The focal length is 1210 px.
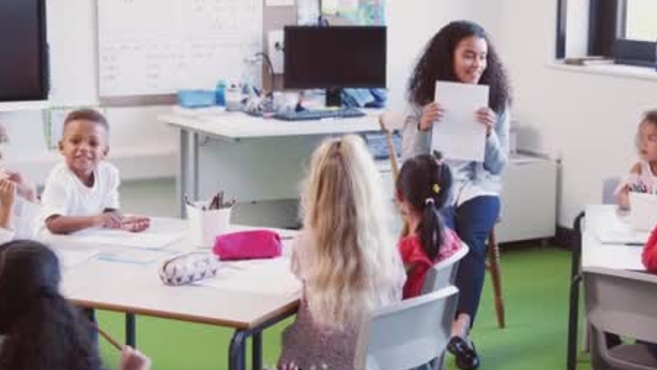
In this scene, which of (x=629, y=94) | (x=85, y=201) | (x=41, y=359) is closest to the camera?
(x=41, y=359)

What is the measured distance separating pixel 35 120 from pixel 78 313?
347 centimetres

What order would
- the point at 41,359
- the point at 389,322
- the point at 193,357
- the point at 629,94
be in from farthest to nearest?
the point at 629,94 > the point at 193,357 > the point at 389,322 > the point at 41,359

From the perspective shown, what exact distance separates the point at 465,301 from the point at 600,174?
193 centimetres

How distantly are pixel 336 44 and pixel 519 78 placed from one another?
111 centimetres

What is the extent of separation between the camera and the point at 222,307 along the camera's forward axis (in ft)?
9.56

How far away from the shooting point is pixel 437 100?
14.2 feet

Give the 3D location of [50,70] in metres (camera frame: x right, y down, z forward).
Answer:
(-1.25, -0.51, 5.47)

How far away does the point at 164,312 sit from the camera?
2885 mm

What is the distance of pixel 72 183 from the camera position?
12.4ft

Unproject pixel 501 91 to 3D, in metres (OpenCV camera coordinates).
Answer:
(0.64, -0.34, 4.46)

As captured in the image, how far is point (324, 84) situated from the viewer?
596cm

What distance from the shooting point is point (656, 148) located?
158 inches

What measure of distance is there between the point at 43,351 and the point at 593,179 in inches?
173

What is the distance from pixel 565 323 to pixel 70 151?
2211mm

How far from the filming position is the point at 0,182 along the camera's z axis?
3.46m

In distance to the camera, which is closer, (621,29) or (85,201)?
(85,201)

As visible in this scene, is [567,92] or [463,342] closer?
[463,342]

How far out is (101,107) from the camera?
18.5 ft

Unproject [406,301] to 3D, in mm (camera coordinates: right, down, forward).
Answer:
(182, 272, 2821)

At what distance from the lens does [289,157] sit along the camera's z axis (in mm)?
6001

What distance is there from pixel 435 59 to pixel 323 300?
5.75 feet
